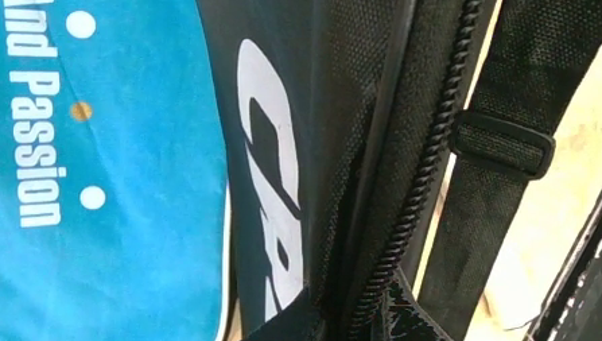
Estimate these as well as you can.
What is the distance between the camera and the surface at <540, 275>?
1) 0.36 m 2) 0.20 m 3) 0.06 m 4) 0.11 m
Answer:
1
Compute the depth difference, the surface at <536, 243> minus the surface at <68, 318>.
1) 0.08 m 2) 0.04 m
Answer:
1
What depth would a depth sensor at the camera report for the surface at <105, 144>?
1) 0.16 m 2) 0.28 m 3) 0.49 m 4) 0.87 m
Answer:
2
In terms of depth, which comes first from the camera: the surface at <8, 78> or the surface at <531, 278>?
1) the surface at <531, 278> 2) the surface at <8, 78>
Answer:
2
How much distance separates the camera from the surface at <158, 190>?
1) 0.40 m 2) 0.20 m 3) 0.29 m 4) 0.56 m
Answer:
3
